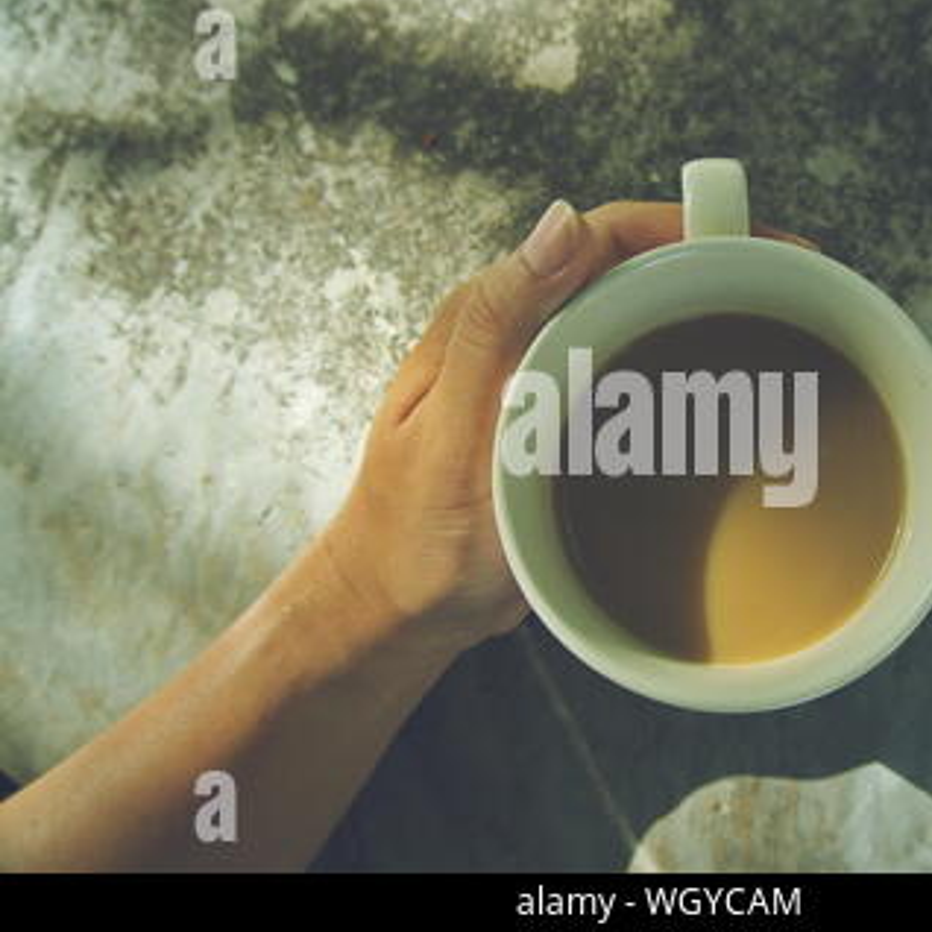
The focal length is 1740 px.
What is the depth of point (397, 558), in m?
0.423
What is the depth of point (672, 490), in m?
0.365
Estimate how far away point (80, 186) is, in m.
0.490
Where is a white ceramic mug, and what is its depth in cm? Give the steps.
Position in the image: (836, 323)
Edge pixels: (737, 165), (742, 710)
Span in the image = sqrt((742 - 737)**2 + (710 - 165)**2) = 545 px
Actual span ~ 10.9 cm
Distance = focal length * actual span / span in the image = 1740 * 10.9 / 545 = 34.8 cm
